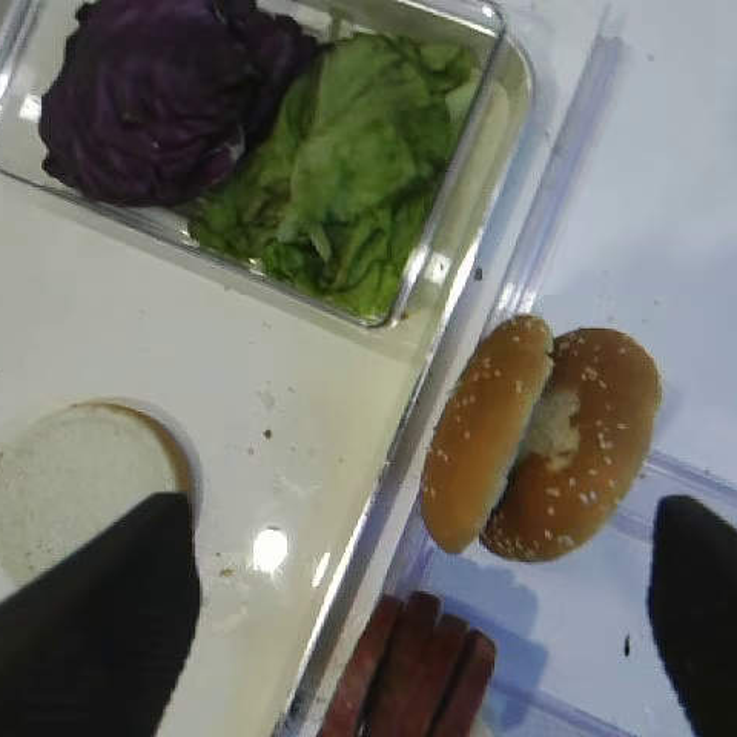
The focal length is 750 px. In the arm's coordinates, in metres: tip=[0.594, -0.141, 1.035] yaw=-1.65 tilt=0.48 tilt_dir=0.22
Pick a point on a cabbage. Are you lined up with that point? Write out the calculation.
Cabbage: pixel (166, 88)
Where the gripper would land: (477, 477)
Gap right in the picture ≈ -0.127 m
Gap up in the picture ≈ 0.149 m
Picture right, in the arm's axes = (cos(yaw), sin(yaw)) = (cos(-1.65), sin(-1.65)) = (-0.079, -0.997)
Picture up, in the arm's axes = (-sin(yaw), cos(yaw)) = (0.997, -0.079)
Move = gap right × picture right + gap up × picture up = -0.127 × (-0.079, -0.997) + 0.149 × (0.997, -0.079) = (0.159, 0.115) m
New position = tip + move = (0.594, -0.141) + (0.159, 0.115) = (0.753, -0.026) m
Length of the move = √(0.159² + 0.115²) = 0.196 m
Lined up (within 0.02 m)? 0.196 ≥ 0.02, so no
